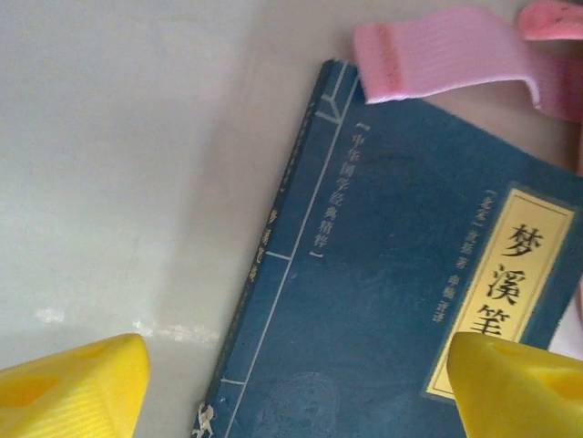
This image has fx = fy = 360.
Identify whichever of the spot at pixel (195, 19) and the spot at pixel (536, 114) lies farther from the camera. Answer in a sentence.
Of the spot at pixel (195, 19) and the spot at pixel (536, 114), the one farther from the camera is the spot at pixel (536, 114).
the spot at pixel (475, 27) vs the spot at pixel (471, 351), which is further away
Answer in a sentence.
From the camera's viewpoint, the farther of the spot at pixel (475, 27) and the spot at pixel (471, 351) is the spot at pixel (475, 27).
Quick check: how far is the spot at pixel (475, 27) from the spot at pixel (471, 351)? Answer in a sentence.
The estimated distance from the spot at pixel (471, 351) to the spot at pixel (475, 27) is 0.110 m.
what is distance between the spot at pixel (536, 114) and the spot at pixel (195, 19)
Answer in a sentence.
The distance of the spot at pixel (536, 114) from the spot at pixel (195, 19) is about 0.139 m.
Which lies at the greater depth: the spot at pixel (479, 141) or the spot at pixel (219, 78)? Answer in a sentence.
In this photo, of the spot at pixel (479, 141) and the spot at pixel (219, 78), the more distant one is the spot at pixel (479, 141).
